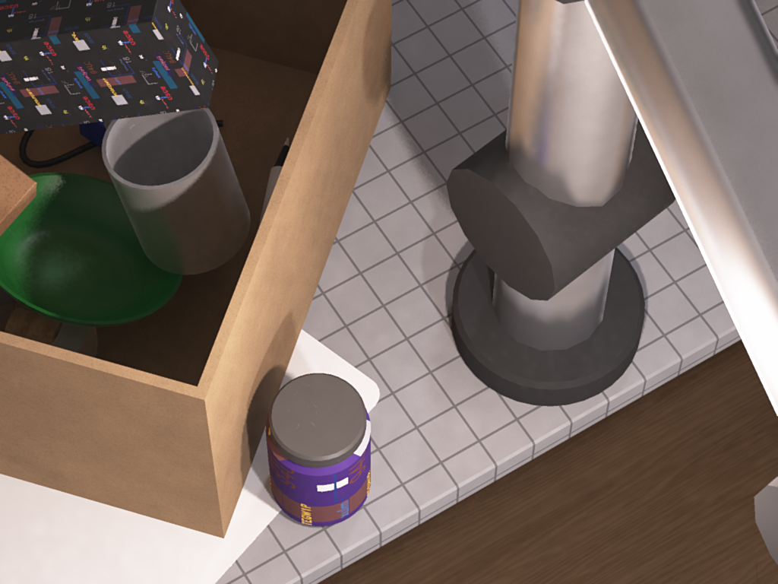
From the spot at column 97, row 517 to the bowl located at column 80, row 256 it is 0.2 m.
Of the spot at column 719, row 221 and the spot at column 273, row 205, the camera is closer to the spot at column 719, row 221.
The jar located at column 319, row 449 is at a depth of 1.6 m.
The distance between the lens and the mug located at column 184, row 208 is 1.7 m.
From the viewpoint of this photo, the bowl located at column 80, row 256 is 1.7 m away.
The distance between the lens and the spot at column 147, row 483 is 1.7 m.
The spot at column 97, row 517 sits 1.7 m from the camera.
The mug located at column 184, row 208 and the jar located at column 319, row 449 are 0.2 m apart.
